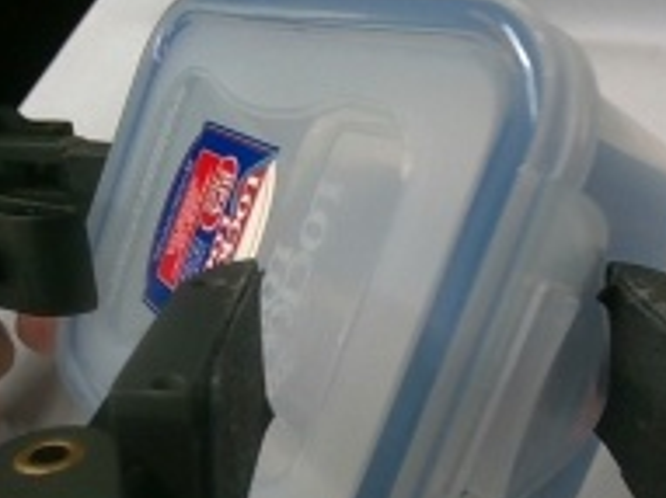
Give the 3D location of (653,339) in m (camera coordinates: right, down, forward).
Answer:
(0.035, 0.010, 0.081)

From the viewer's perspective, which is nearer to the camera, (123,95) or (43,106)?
(123,95)

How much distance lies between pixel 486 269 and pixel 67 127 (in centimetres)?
18.7

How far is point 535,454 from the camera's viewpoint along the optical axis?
0.094 m

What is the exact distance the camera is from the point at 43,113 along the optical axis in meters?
0.490

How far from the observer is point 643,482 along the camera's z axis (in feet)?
0.272

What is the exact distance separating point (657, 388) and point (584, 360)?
0.014 m

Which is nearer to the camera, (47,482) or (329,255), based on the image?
(47,482)

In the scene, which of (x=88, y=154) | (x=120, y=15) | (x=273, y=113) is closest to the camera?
(x=273, y=113)

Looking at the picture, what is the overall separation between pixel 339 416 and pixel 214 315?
0.065 feet

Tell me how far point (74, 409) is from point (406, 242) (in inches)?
8.46

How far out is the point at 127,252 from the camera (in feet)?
0.564

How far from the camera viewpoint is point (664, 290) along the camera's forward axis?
0.282 ft

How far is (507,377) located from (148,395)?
0.126 ft

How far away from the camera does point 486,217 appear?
8.1 cm

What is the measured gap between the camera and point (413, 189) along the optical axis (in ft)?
0.299

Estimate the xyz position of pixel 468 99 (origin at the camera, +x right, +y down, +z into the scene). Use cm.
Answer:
(1.6, -1.8, 9.0)

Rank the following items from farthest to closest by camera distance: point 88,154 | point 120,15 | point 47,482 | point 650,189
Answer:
point 120,15
point 88,154
point 650,189
point 47,482

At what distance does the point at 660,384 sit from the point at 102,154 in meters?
0.165

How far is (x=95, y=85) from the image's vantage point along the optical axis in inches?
17.42

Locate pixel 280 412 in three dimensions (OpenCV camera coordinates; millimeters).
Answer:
(-7, 21, 99)

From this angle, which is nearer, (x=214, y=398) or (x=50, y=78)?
(x=214, y=398)

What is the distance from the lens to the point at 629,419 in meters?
0.086
